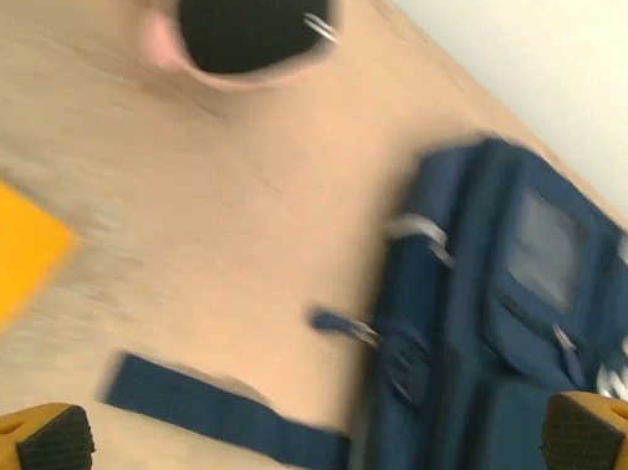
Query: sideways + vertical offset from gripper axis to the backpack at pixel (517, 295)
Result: 0.141 m right; 0.109 m down
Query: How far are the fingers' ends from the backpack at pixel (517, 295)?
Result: roughly 0.285 m
